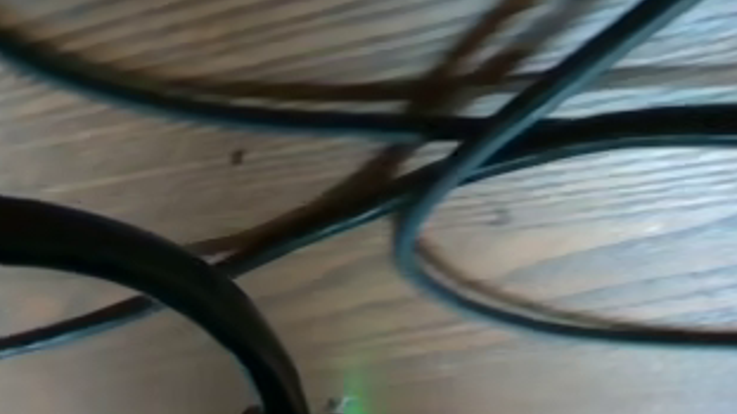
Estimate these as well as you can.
deeper object, point (67, 119) vs point (283, 318)	point (283, 318)
depth to point (5, 332)	21.9 cm
greater camera distance (point (714, 53), point (548, 214))	point (548, 214)
larger camera distance point (316, 301) or point (264, 60)	point (316, 301)
point (67, 119) to point (548, 214) straight line	8.8 cm
3D distance between point (5, 332) and point (316, 301)	10.0 cm
